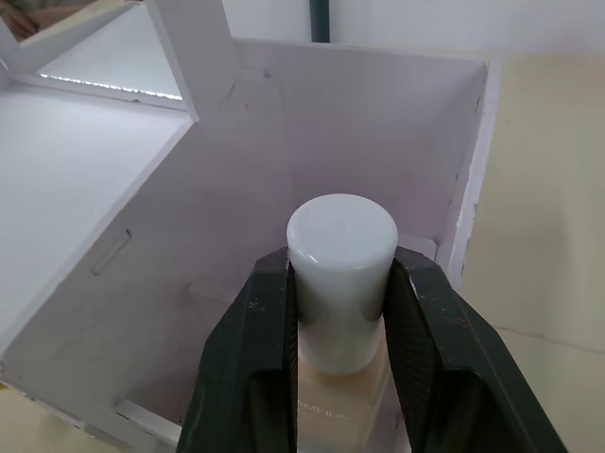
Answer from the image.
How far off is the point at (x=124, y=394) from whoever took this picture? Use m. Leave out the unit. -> 0.141
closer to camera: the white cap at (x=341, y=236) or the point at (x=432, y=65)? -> white cap at (x=341, y=236)
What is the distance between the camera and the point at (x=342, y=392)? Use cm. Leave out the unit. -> 10.0
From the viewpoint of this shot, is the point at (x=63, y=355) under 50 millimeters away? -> Nope
